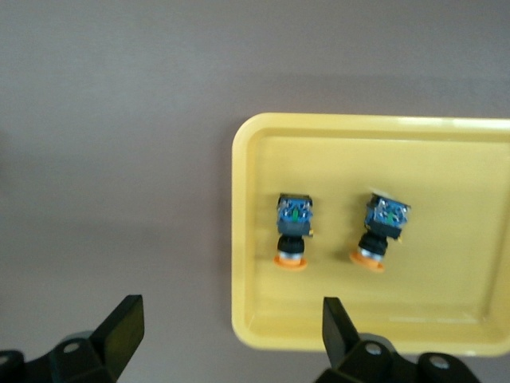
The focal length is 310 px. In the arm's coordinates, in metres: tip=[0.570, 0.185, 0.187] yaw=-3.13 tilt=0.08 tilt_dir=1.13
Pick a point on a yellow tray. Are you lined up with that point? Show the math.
Yellow tray: pixel (447, 159)
Going straight down, the gripper lands at: (251, 217)
Offset right in the image ≈ 0.214 m
Offset up in the image ≈ 0.059 m
Image right, in the arm's axes = (cos(yaw), sin(yaw)) = (cos(-3.13), sin(-3.13)) = (-1.000, -0.012)
Image up, in the arm's axes = (-sin(yaw), cos(yaw)) = (0.012, -1.000)
Move = offset right × image right + offset up × image up = 0.214 × (-1.000, -0.012) + 0.059 × (0.012, -1.000) = (-0.213, -0.062) m
Goal = tip + move = (0.570, 0.185) + (-0.213, -0.062) = (0.357, 0.123) m
Length of the move = √((-0.213)² + (-0.062)²) = 0.222 m
Lined up (within 0.02 m)? 0.222 ≥ 0.02, so no
